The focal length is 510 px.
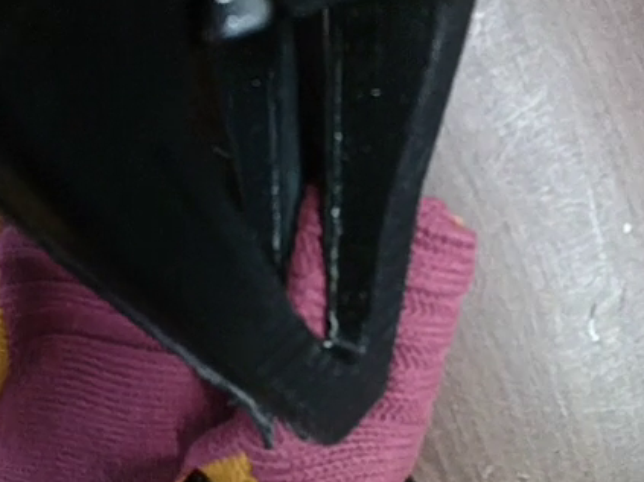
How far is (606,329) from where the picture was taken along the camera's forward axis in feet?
0.328

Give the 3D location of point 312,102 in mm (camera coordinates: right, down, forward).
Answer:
(-1, -20, 71)

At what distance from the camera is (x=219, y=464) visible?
0.248ft

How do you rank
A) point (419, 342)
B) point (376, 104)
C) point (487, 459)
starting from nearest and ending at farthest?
1. point (376, 104)
2. point (419, 342)
3. point (487, 459)

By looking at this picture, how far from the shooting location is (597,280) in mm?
100

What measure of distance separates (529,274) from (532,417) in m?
0.032

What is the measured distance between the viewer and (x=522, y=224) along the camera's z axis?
99 mm

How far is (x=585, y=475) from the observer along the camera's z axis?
10.2cm

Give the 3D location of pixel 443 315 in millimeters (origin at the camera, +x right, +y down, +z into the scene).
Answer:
(20, 12, 82)

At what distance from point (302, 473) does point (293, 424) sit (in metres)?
0.013

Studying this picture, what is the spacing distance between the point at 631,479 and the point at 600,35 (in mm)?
105

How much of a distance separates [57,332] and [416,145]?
0.075 meters

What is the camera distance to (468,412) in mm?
101

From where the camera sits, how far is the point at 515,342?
0.100 meters

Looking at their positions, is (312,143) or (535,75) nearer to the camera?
(312,143)

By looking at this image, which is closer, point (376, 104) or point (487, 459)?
point (376, 104)

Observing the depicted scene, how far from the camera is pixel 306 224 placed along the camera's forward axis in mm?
73

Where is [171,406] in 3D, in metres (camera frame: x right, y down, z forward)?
(-0.029, 0.032, 0.093)

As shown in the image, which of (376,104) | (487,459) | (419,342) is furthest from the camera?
(487,459)

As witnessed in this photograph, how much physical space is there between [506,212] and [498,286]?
15mm

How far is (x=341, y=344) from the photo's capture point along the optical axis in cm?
6.9
